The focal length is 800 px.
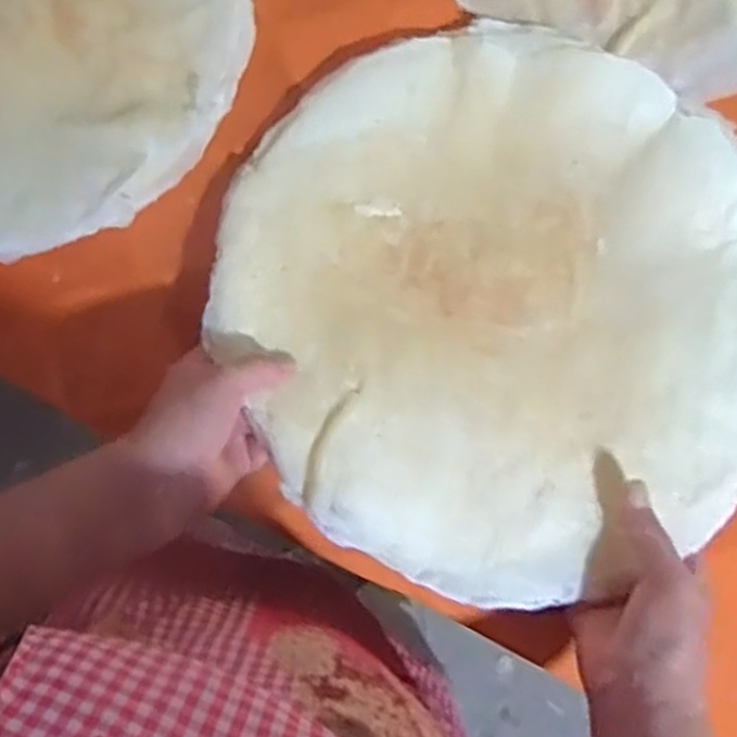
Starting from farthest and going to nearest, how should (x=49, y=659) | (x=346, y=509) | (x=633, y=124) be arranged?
(x=633, y=124), (x=346, y=509), (x=49, y=659)

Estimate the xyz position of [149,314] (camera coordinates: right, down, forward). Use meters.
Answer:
(-0.156, -0.038, 0.550)

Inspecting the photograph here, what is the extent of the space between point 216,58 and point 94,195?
0.135 m

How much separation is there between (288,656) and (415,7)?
0.450 metres

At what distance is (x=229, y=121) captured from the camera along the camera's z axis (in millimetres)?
554

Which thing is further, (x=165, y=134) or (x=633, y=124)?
(x=633, y=124)

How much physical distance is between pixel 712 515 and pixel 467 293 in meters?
0.197

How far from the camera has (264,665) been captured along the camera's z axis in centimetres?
43.4

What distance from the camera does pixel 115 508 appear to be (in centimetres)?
42.8

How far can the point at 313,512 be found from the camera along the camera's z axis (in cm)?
50.1

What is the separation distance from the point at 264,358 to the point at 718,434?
0.293 metres

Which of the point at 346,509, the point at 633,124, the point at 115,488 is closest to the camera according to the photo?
the point at 115,488

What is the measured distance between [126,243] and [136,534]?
0.215 m

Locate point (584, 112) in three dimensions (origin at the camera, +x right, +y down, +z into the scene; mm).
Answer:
(147, -179, 565)

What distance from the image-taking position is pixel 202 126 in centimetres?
53.4

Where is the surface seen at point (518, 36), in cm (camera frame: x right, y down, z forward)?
(10.6, -23.7, 56.3)

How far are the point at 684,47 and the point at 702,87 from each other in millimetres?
33

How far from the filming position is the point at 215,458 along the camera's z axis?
46.4 cm

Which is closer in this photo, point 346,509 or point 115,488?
point 115,488

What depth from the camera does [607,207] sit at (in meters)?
0.576

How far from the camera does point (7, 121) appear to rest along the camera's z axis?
1.687 feet

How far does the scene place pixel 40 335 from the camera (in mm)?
532

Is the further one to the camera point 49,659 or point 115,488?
point 115,488
